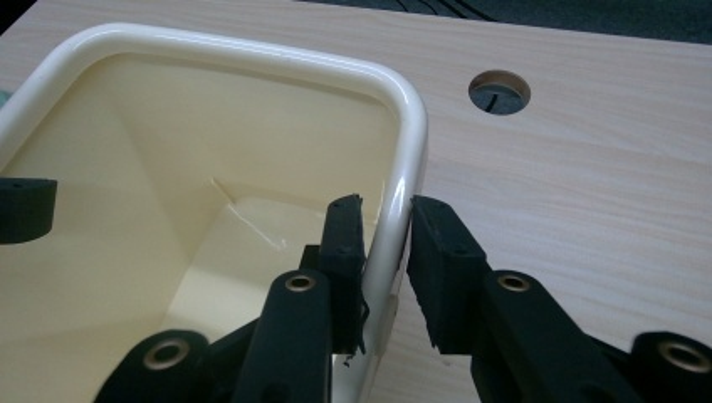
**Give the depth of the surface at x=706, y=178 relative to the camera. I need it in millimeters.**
251 millimeters.

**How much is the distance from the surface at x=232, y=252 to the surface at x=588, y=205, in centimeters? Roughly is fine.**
25 centimeters.

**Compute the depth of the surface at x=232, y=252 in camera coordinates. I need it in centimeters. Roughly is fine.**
26 centimeters.

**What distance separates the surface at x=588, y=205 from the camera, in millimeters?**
252 millimeters.

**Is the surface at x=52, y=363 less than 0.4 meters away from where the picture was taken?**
Yes.

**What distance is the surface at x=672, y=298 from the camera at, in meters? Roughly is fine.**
0.22 meters.

